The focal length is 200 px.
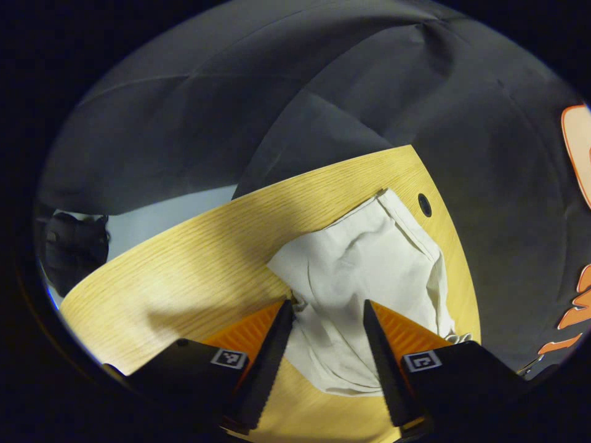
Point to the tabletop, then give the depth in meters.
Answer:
(183, 283), 0.116 meters

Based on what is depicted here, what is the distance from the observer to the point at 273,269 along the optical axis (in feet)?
0.478

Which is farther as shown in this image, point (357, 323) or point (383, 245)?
point (383, 245)

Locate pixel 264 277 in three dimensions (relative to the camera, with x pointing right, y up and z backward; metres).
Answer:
(-0.026, -0.049, -0.148)

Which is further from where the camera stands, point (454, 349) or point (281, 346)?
point (281, 346)

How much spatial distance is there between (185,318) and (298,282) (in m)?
0.093

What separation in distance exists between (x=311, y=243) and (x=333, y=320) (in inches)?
2.99

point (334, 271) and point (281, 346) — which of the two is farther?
point (334, 271)

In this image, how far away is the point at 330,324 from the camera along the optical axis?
139mm

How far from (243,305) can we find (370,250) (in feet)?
0.449

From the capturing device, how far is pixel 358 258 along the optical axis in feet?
0.592

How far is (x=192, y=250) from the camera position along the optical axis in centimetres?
12.9

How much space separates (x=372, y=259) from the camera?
0.616 feet

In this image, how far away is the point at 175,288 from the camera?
112mm

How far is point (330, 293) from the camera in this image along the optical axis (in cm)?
14.8

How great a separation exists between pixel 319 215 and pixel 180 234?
0.426 feet

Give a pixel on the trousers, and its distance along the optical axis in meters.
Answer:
[367, 277], 0.175 meters

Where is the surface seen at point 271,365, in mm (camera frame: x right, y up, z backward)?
(-17, -82, -74)

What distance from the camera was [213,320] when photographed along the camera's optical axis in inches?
4.55
